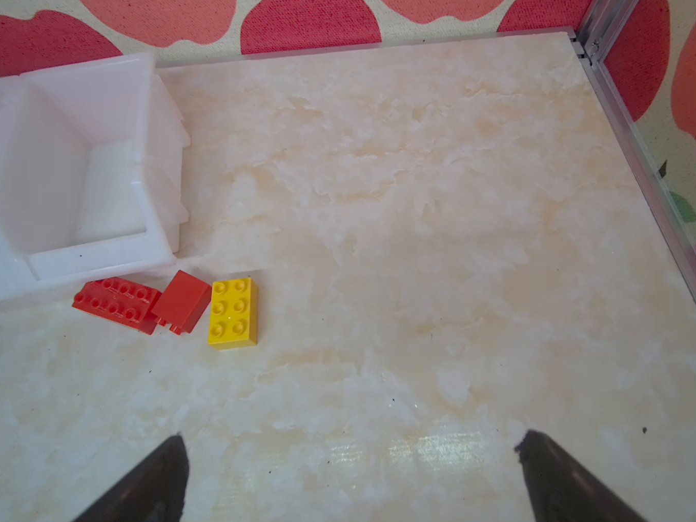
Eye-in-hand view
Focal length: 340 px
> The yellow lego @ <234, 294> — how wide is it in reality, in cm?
3.5cm
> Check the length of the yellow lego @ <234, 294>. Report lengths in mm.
50mm
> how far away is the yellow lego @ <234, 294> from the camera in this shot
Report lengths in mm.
276mm
